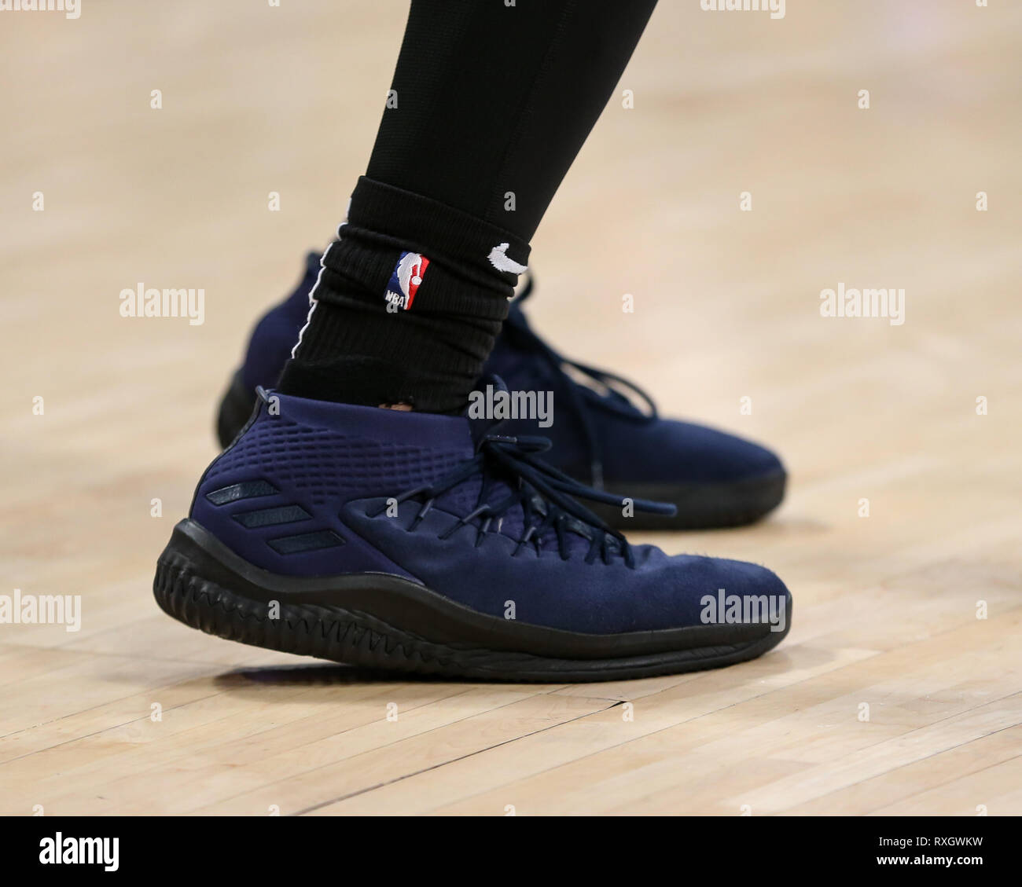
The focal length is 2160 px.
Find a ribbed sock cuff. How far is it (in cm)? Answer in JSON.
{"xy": [436, 235], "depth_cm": 108.6}
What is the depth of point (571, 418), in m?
1.54
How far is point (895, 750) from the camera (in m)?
1.01
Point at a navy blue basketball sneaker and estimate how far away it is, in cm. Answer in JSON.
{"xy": [445, 557], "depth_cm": 111.9}
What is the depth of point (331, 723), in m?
1.06
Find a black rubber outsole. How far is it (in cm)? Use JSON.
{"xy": [424, 622], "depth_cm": 111.4}
